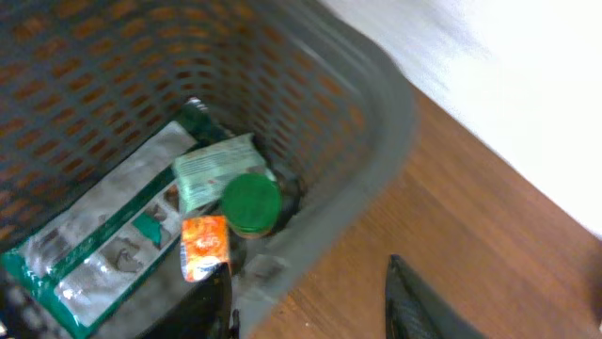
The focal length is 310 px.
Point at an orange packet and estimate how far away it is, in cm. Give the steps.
Pixel: (205, 249)
Endpoints: (181, 249), (229, 249)
Size in pixels = 229 − 181 = 48 px
True size ≈ 6.1 cm
Depth = focal length × true size ÷ size in pixels = 310 × 6.1 ÷ 48 = 39.4 cm
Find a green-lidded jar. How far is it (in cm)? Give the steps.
Pixel: (251, 198)
Endpoints: (221, 205), (281, 205)
Size in pixels = 281 − 221 = 60 px
True size ≈ 6.6 cm
Depth = focal length × true size ÷ size in pixels = 310 × 6.6 ÷ 60 = 34.1 cm
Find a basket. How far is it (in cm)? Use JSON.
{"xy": [107, 61], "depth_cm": 30.3}
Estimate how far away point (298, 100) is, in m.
0.295
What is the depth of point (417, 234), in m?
0.468
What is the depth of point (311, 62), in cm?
24.5
